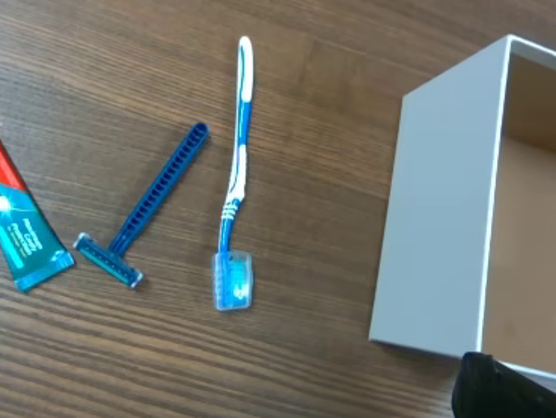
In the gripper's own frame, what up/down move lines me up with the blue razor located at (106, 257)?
Down by 0.085 metres.

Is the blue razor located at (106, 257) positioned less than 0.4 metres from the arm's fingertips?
Yes.

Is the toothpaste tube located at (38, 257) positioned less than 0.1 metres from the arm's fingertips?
No.

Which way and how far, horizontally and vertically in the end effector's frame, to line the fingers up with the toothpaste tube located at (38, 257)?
Left by 0.106 metres, down by 0.081 metres.

